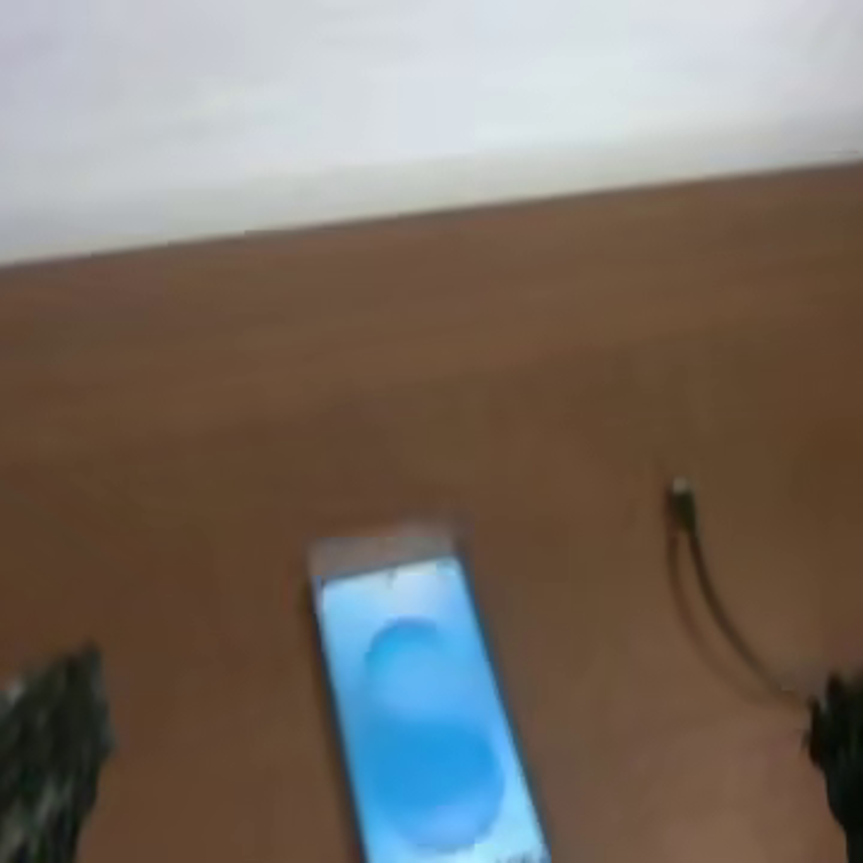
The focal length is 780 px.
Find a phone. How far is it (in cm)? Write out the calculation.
Pixel: (444, 806)
Edge pixels: (339, 721), (496, 689)
Span in the image = √((496 - 339)² + (721 - 689)²) = 160 px
True span ≈ 7.3 cm
Depth = focal length · true span / span in the image = 780 · 7.3 / 160 = 35.6 cm
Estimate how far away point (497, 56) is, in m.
0.488
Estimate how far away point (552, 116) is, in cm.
54.1
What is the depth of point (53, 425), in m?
0.416
